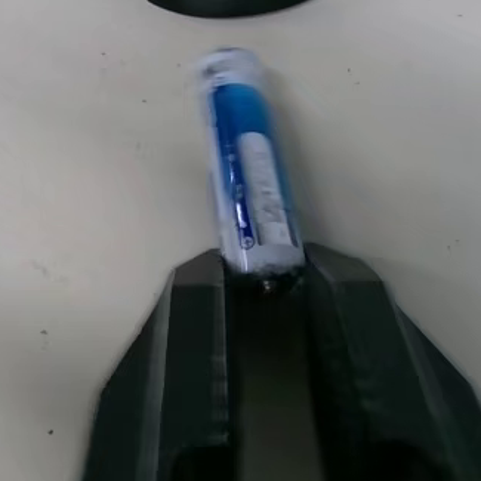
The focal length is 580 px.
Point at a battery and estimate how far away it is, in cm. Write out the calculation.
Position in the image: (249, 182)
Opposite edges: (212, 171), (278, 155)
Span in the image = sqrt((278 - 212)**2 + (171 - 155)**2) = 68 px
Real span ~ 1.2 cm
Depth = focal length * real span / span in the image = 580 * 1.2 / 68 = 10.2 cm
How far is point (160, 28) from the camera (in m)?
0.139
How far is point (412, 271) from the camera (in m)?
0.100
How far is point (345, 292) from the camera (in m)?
0.076
